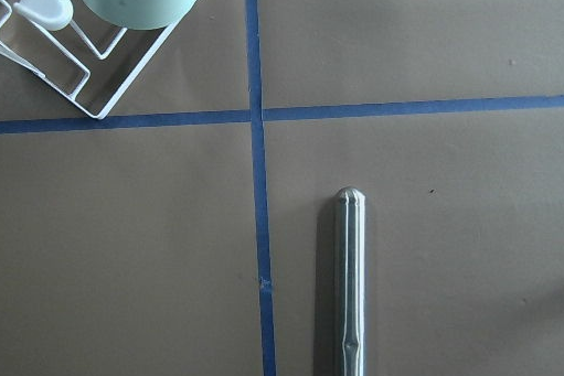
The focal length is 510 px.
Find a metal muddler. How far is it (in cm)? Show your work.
Position in the image: (350, 341)
Edge pixels: (336, 311), (363, 311)
Size in pixels = 363 − 336 = 27 px
Physical size ≈ 2.1 cm
Depth = focal length × physical size ÷ size in pixels = 510 × 2.1 ÷ 27 = 39.7 cm
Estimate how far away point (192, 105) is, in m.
0.403
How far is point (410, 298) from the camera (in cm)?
40.6
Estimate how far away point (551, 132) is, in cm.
41.0
